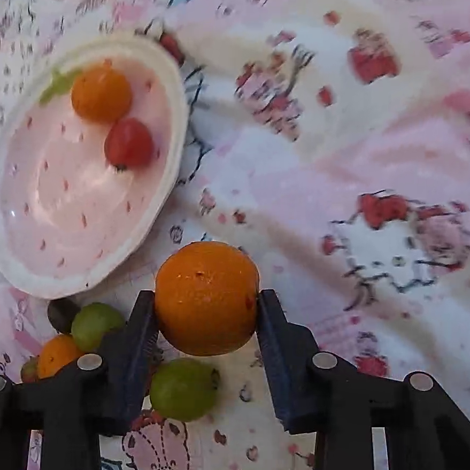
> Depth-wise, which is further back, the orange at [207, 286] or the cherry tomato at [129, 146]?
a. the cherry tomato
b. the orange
a
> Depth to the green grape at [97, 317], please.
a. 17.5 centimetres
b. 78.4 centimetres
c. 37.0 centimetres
a
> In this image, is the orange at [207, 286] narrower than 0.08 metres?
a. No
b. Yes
b
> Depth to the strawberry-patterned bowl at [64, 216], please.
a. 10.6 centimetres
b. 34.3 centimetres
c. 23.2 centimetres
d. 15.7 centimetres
c
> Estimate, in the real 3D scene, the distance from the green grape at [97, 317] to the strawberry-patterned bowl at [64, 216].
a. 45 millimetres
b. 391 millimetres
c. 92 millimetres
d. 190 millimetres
c
